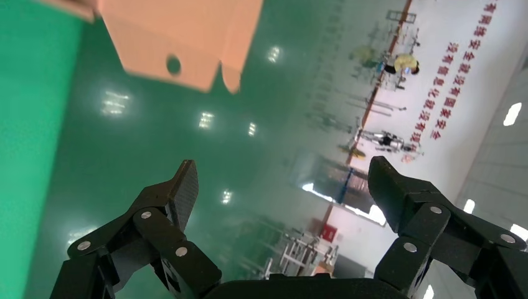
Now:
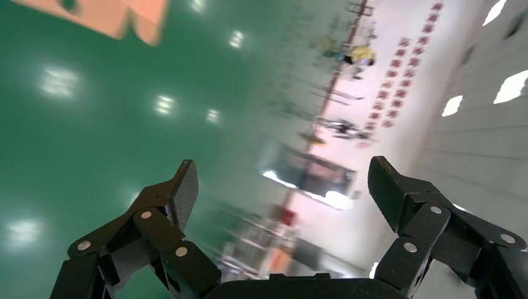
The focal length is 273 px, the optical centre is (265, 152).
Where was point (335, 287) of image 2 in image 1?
on the gripper
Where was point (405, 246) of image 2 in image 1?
on the gripper
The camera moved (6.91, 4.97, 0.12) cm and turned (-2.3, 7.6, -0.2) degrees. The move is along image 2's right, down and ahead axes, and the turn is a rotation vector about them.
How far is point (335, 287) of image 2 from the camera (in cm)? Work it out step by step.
Same point in image 1: it moves with the camera, so can't triangulate
Depth by eye ≈ 6.6 cm
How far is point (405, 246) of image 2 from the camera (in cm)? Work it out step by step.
Same point in image 1: it moves with the camera, so can't triangulate
Depth by eye ≈ 8.2 cm
